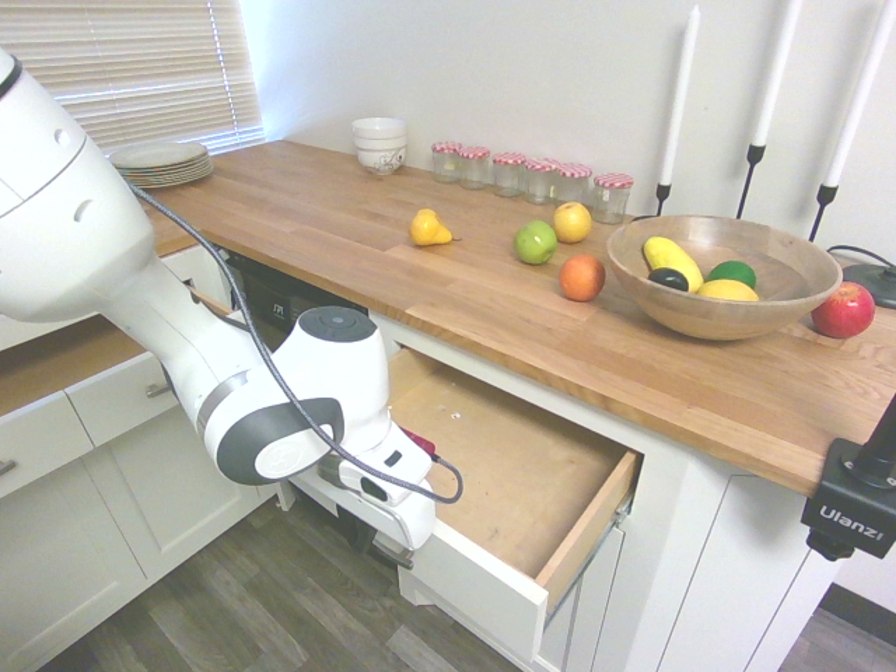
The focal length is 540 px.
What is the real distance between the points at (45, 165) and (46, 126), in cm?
2.1
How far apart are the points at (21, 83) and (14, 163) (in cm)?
4.2
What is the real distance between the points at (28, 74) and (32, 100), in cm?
2.1
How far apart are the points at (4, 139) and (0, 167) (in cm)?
1.3
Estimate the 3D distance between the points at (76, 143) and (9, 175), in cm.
4.2
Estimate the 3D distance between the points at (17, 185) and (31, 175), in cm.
0.8
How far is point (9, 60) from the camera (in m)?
0.264
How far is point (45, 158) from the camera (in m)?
0.266
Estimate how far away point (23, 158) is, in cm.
25.7
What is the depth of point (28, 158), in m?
0.259
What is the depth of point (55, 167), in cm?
27.0
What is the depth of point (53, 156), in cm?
27.0
